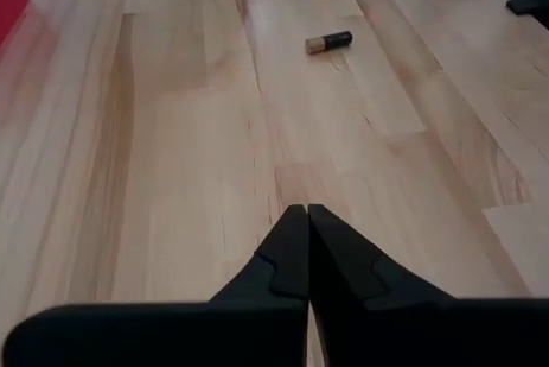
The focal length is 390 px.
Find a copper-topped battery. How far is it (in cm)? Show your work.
Pixel: (321, 44)
Edge pixels: (307, 47), (351, 37)
Size in the image = sqrt((351 - 307)^2 + (47 - 37)^2) = 45 px
Physical size ≈ 4.7 cm
Depth = focal length * physical size / size in the image = 390 * 4.7 / 45 = 40.7 cm
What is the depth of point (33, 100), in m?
0.35
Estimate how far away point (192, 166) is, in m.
0.30
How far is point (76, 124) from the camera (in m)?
0.33
